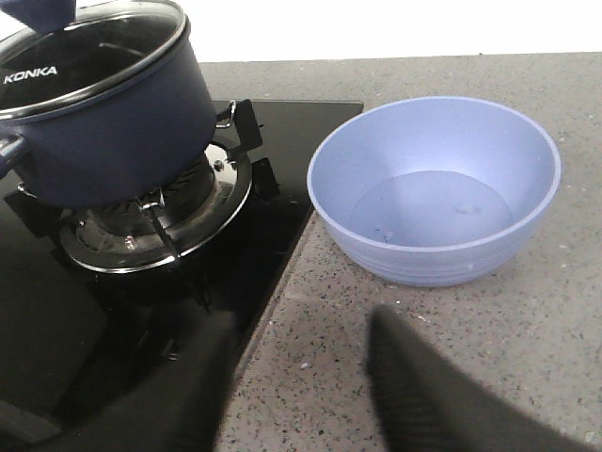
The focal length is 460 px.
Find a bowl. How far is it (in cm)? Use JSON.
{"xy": [431, 188], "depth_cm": 35.1}
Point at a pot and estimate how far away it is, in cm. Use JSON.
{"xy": [107, 113], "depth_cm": 28.9}
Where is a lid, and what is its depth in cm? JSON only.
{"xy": [59, 68], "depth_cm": 28.9}
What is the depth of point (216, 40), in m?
0.611
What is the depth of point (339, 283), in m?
0.326
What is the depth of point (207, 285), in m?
0.343
